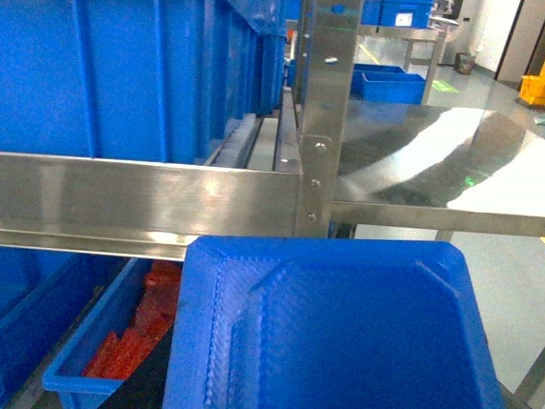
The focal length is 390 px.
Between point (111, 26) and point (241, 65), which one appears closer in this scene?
point (111, 26)

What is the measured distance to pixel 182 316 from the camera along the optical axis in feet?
0.235

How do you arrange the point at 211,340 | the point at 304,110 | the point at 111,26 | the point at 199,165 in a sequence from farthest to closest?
the point at 304,110, the point at 199,165, the point at 111,26, the point at 211,340

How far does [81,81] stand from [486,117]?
3.430 ft

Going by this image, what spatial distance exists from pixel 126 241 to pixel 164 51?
18.2cm

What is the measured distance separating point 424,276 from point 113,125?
0.329 metres

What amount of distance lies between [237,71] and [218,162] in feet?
0.557

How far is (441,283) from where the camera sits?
0.066 m

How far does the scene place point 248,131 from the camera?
66.1cm

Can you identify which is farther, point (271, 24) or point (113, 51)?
point (271, 24)

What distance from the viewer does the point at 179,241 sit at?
37.3 centimetres

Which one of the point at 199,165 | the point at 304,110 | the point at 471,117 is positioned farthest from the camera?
the point at 471,117

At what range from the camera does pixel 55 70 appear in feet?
1.053

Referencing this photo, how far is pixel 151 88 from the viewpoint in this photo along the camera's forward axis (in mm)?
325

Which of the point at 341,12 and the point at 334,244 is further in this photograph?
the point at 341,12

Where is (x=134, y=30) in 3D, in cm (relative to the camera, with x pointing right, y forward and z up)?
(-10.9, 30.7, 13.9)

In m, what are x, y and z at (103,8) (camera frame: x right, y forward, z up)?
(-0.132, 0.302, 0.153)

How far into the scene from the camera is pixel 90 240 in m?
0.378

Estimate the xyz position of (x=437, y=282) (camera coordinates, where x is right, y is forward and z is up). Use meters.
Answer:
(0.029, 0.066, -0.014)

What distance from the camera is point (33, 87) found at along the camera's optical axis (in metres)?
0.327

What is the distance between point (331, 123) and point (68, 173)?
27.7cm

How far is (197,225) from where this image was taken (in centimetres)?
36.3

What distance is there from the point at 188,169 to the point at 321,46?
19.4 centimetres
